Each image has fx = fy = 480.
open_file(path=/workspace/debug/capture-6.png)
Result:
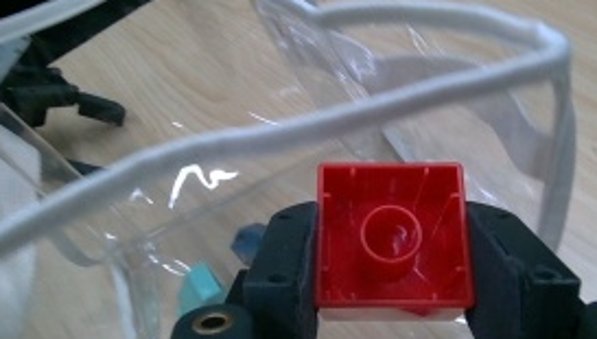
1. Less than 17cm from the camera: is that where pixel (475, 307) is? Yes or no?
yes
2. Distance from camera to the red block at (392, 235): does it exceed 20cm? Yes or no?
no
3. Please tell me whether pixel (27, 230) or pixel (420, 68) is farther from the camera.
pixel (420, 68)
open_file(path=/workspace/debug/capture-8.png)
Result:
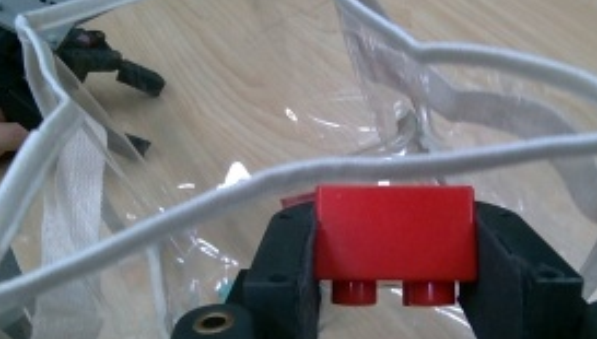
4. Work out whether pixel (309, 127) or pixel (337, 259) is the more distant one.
pixel (309, 127)
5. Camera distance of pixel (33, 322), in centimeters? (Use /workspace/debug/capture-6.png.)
37.3
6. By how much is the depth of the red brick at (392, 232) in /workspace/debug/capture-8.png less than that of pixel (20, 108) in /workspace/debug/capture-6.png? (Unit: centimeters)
33.3
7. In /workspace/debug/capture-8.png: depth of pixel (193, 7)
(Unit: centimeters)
55.8
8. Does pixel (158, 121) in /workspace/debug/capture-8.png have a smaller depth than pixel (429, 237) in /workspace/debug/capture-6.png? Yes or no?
no
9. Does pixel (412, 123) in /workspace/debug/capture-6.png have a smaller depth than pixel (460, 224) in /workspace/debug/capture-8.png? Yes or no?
no
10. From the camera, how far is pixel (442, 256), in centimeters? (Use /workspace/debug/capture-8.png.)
9.0
